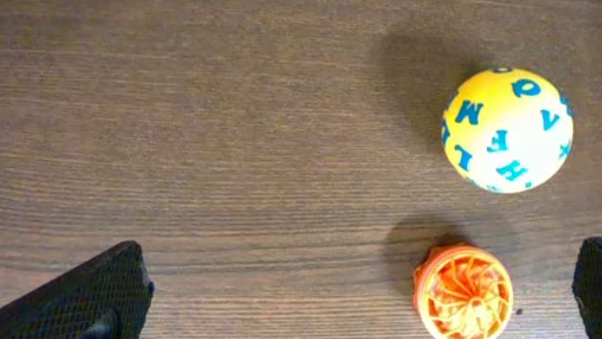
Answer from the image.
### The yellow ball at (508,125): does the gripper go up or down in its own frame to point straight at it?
down

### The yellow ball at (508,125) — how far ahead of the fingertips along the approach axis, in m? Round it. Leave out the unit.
0.11

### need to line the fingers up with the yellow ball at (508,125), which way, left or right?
right

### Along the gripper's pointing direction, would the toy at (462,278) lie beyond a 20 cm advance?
nope

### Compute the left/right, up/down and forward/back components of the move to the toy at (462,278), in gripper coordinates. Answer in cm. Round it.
5 to the right / 11 down / 10 forward

